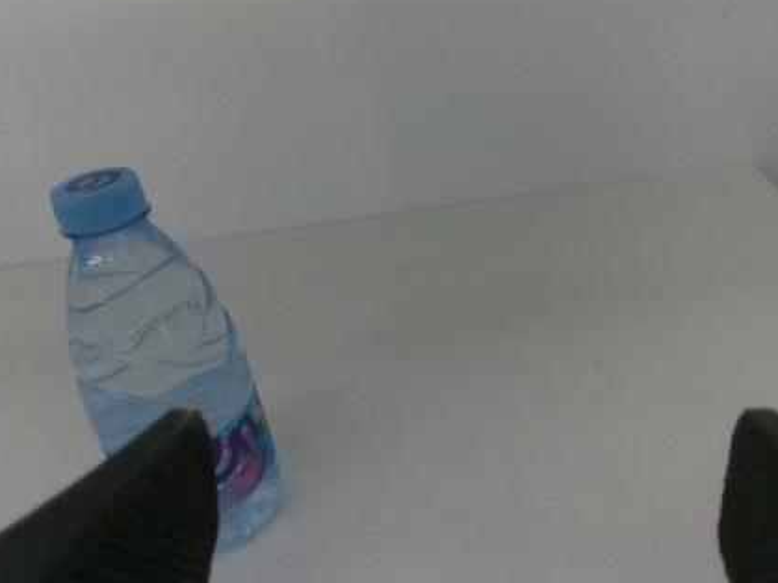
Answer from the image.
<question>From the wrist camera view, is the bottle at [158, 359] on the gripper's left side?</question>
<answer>yes</answer>
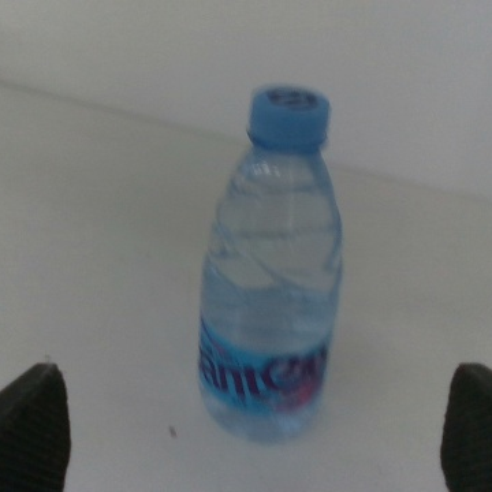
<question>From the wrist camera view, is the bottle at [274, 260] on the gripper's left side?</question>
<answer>no</answer>
